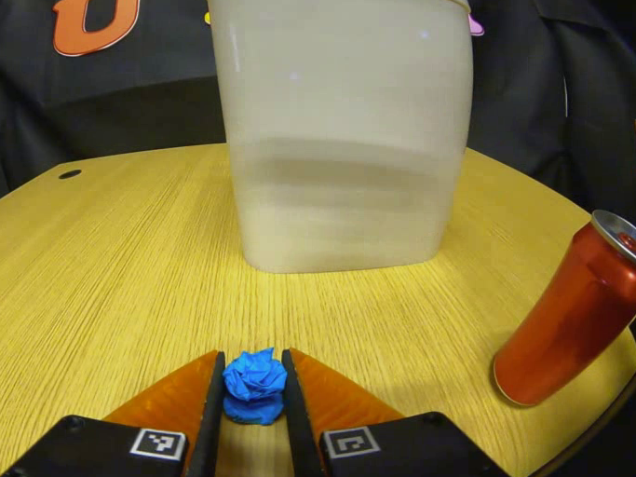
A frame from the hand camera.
Determine the distance from pixel (376,254) to pixel (334,415). Give it in m. Answer in JSON.

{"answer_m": 0.173}

Depth-wise, pixel (334,415) or pixel (376,254): which comes first? Answer in JSON.

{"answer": "pixel (334,415)"}

Pixel (235,243) — depth, in m? Answer in JSON.

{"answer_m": 0.279}

From the camera's point of view, how much farther is pixel (108,239) than pixel (52,292), in m? Answer in JSON.

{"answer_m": 0.082}

Compute the depth of pixel (337,201) in camera coordinates. Give it in m. Answer in JSON.

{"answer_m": 0.203}

What's the straight distance from pixel (337,201) over to pixel (247,121), in m? Answer in JSON.

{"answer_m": 0.085}

